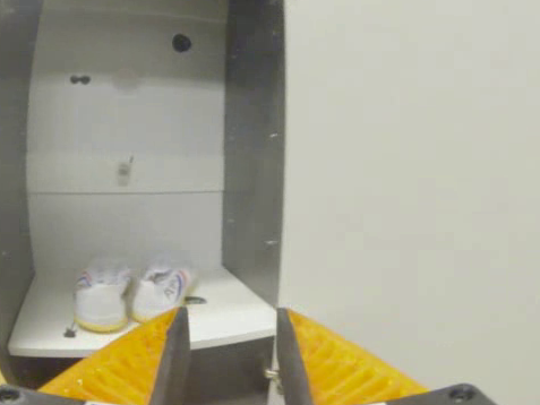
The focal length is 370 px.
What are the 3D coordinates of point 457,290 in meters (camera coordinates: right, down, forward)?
(0.138, 0.077, 0.243)

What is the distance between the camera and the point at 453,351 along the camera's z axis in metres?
0.243

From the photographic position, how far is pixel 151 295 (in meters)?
0.414

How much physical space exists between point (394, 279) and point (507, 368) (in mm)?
135

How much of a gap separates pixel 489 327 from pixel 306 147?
275 mm

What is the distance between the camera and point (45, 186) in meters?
0.535

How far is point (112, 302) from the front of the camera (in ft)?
1.247

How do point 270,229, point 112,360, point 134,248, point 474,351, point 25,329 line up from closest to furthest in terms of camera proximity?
point 112,360, point 474,351, point 25,329, point 270,229, point 134,248

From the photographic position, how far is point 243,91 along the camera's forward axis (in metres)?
0.563

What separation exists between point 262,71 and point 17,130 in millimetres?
370

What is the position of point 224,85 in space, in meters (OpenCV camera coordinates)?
(-0.082, -0.246, 0.646)

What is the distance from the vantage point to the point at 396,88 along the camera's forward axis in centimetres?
27.8

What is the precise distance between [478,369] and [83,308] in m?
0.395

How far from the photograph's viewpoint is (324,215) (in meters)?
0.375

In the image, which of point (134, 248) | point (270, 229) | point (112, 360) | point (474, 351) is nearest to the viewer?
point (112, 360)

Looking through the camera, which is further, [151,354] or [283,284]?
[283,284]

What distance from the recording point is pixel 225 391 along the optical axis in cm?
52.0

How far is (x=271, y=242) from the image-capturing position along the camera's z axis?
493 millimetres

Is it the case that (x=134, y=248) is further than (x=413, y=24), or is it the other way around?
(x=134, y=248)

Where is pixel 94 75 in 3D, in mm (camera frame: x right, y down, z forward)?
(-299, -244, 546)

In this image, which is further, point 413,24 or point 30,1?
point 30,1

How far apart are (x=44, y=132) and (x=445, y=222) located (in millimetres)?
586

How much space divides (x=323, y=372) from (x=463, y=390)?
1.68 inches
